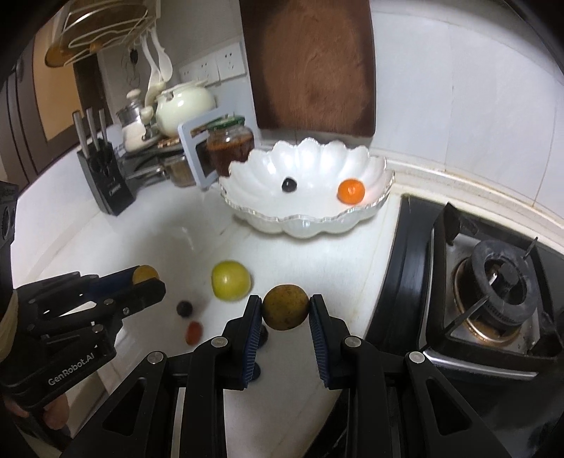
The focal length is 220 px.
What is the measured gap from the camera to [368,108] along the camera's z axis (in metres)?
0.313

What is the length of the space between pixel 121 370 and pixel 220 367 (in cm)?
24.8

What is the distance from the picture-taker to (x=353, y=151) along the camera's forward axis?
1.287 feet

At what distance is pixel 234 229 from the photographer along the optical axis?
352mm

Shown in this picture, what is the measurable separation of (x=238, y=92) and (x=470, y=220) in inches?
21.68

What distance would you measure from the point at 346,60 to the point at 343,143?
17.9 centimetres

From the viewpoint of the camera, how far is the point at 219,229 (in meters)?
0.358

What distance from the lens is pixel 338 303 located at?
9.02 inches

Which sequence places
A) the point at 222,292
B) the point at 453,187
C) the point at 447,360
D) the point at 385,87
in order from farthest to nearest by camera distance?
the point at 453,187 > the point at 385,87 > the point at 222,292 > the point at 447,360

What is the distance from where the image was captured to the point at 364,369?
5.9 centimetres

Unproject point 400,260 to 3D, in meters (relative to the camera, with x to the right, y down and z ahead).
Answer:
(0.150, 0.024, 0.254)

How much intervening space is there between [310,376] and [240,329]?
132mm

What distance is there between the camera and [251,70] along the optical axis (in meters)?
0.362

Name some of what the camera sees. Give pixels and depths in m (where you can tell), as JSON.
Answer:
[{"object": "similar brown-yellow fruit", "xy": [285, 307], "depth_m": 0.111}, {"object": "teapot", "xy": [183, 105], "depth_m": 0.386}, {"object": "green apple", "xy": [231, 280], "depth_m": 0.224}, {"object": "gas stove", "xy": [494, 293]}, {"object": "jar", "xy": [231, 145], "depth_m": 0.387}, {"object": "dark grape", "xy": [183, 308], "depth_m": 0.234}]

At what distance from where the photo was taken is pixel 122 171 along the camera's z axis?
512 mm

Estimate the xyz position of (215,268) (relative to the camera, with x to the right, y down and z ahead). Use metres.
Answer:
(-0.078, 0.030, 0.234)

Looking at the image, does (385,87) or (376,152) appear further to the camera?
(376,152)

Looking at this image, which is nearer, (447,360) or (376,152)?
(447,360)
